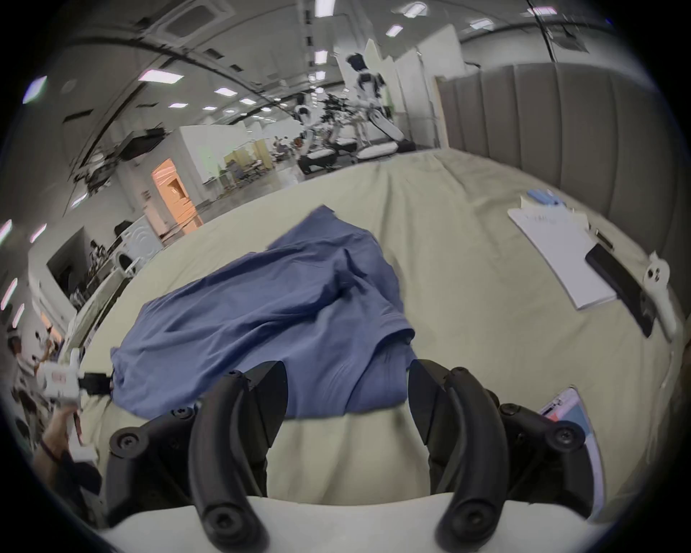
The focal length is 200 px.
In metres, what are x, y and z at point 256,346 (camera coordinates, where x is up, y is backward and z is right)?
(-0.076, -0.204, -0.098)

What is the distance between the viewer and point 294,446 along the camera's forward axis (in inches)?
5.04

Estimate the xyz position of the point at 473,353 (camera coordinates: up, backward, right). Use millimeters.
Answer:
(-67, -147, 111)

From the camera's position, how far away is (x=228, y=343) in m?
0.216

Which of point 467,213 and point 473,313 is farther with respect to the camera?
point 467,213

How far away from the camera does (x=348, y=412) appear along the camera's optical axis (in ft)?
0.469

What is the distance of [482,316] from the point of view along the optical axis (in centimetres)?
16.9

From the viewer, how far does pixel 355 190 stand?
1.763 ft

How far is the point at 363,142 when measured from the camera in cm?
386.3

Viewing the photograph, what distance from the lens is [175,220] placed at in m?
5.650

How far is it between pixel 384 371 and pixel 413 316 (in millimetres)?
68

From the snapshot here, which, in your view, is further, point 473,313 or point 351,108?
point 351,108

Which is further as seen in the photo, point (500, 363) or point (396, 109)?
point (396, 109)

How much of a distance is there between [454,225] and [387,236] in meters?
0.110

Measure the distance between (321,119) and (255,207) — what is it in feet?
10.665

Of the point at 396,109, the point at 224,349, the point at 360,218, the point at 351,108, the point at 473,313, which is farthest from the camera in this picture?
the point at 396,109

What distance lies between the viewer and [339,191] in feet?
1.883

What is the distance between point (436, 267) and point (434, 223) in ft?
0.360

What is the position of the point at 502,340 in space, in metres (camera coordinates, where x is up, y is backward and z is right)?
(-0.058, -0.144, 0.142)

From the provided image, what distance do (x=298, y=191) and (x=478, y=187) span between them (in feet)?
2.010

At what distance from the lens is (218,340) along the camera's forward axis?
220mm

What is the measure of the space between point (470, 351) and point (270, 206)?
722 millimetres

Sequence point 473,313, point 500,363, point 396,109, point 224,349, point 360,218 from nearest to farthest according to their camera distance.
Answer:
point 500,363, point 473,313, point 224,349, point 360,218, point 396,109
